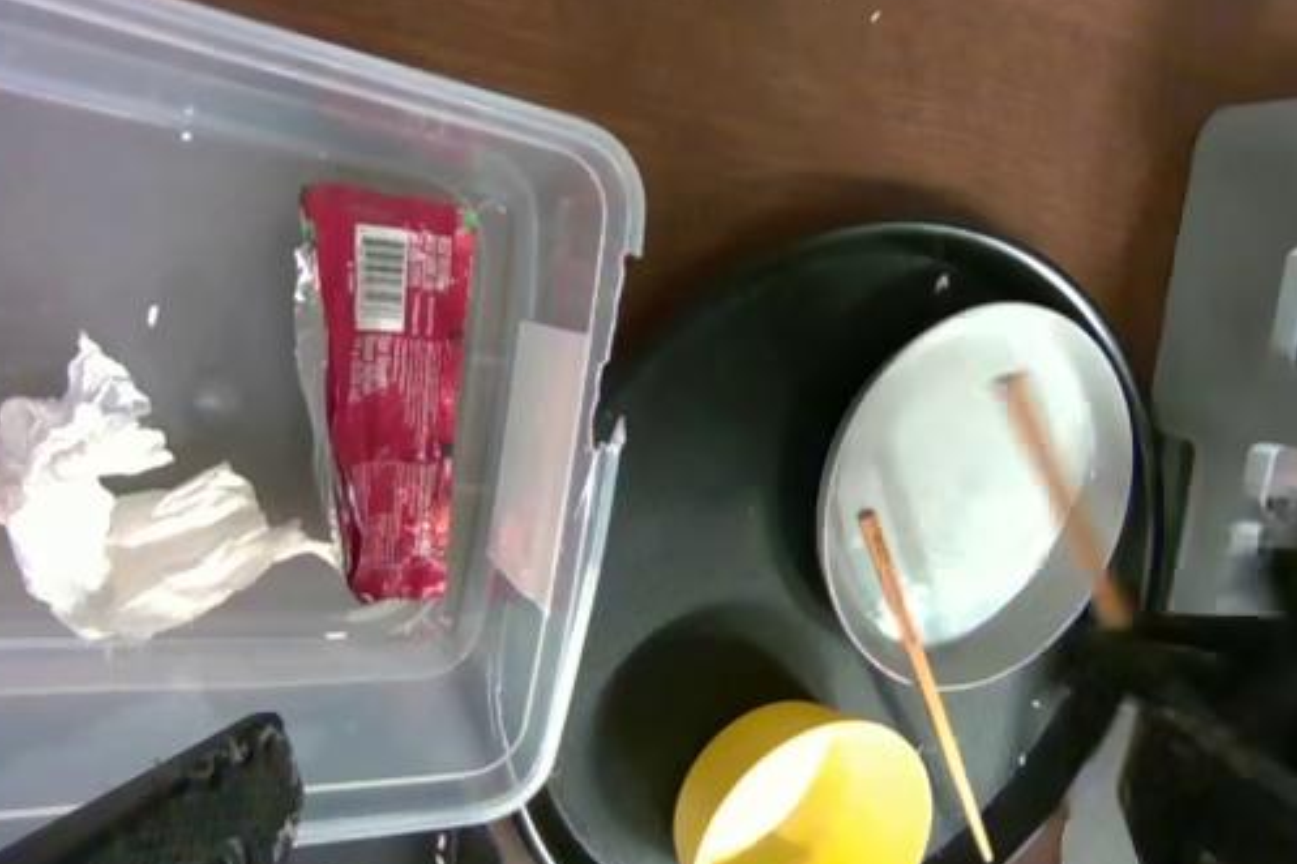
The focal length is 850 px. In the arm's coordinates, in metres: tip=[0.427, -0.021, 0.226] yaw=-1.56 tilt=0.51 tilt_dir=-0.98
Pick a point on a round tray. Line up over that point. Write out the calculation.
Round tray: at (718, 640)
Spot straight below the gripper: (440, 444)
Gap right in the image: about 0.116 m
Gap up in the image: about -0.098 m
Image right, in the arm's axes = (cos(yaw), sin(yaw)) = (cos(-1.56), sin(-1.56)) = (0.011, -1.000)
Image up, in the arm's axes = (-sin(yaw), cos(yaw)) = (1.000, 0.011)
Move = gap right * image right + gap up * image up = 0.116 * (0.011, -1.000) + (-0.098) * (1.000, 0.011) = (-0.097, -0.117) m
Goal = tip + move = (0.427, -0.021) + (-0.097, -0.117) = (0.330, -0.138) m
Length of the move = sqrt((-0.097)^2 + (-0.117)^2) = 0.152 m
Lined up to begin with (within 0.02 m)? 0.152 >= 0.02, so no
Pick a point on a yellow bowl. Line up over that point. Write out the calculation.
Yellow bowl: at (805, 792)
Spot straight below the gripper: (440, 444)
Gap right in the image: about 0.162 m
Gap up in the image: about -0.183 m
Image right, in the arm's axes = (cos(yaw), sin(yaw)) = (cos(-1.56), sin(-1.56)) = (0.011, -1.000)
Image up, in the arm's axes = (-sin(yaw), cos(yaw)) = (1.000, 0.011)
Move = gap right * image right + gap up * image up = 0.162 * (0.011, -1.000) + (-0.183) * (1.000, 0.011) = (-0.181, -0.164) m
Goal = tip + move = (0.427, -0.021) + (-0.181, -0.164) = (0.246, -0.185) m
Length of the move = sqrt((-0.181)^2 + (-0.164)^2) = 0.244 m
Lined up to begin with (within 0.02 m)? 0.244 >= 0.02, so no
